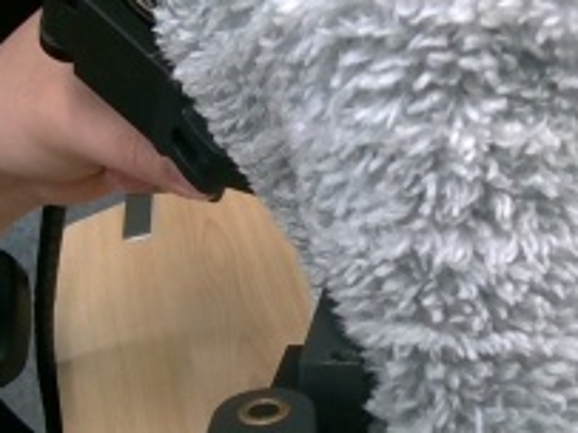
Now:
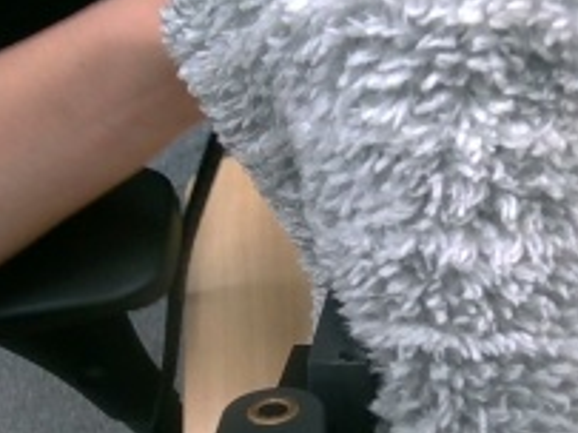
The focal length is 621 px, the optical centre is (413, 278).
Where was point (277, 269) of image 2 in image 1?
[148, 325]
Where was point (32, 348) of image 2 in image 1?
out of view
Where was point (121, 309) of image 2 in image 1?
out of view
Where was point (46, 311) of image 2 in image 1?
out of view
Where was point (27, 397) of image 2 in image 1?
out of view
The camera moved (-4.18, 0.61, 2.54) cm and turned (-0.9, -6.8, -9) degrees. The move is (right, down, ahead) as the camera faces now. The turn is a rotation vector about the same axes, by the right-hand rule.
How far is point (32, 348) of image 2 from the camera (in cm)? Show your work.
Same point in image 1: out of view, so can't triangulate
Estimated depth ≈ 38.0 cm
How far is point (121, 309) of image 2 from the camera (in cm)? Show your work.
Same point in image 1: out of view, so can't triangulate
Estimated depth ≈ 30.9 cm
